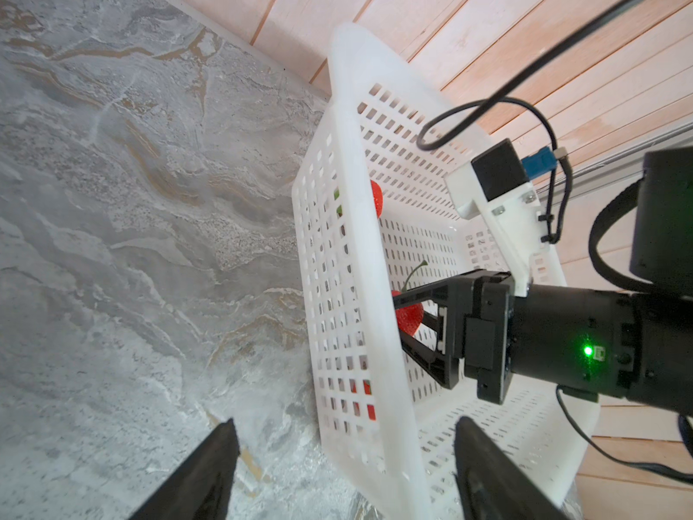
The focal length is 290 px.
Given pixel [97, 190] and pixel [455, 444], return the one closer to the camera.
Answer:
That's pixel [455, 444].
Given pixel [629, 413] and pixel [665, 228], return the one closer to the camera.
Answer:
That's pixel [665, 228].
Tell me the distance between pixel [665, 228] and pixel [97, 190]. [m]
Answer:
roughly 0.259 metres
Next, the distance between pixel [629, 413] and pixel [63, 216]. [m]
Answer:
0.790 metres
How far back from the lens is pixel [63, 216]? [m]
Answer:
0.138 metres.
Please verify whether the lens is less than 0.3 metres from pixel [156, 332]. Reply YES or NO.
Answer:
YES
